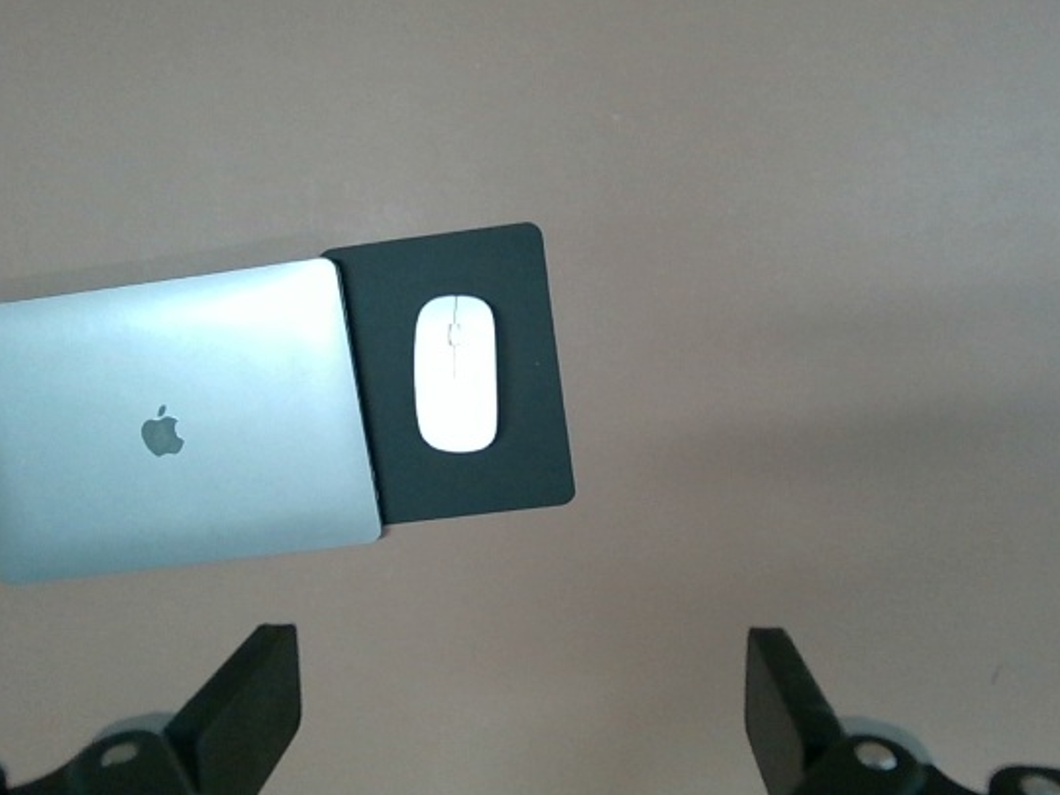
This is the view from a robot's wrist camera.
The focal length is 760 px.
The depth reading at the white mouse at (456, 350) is 0.537 m.
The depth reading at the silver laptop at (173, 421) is 0.555 m.
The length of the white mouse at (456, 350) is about 0.113 m.
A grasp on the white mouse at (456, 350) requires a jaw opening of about 0.058 m.
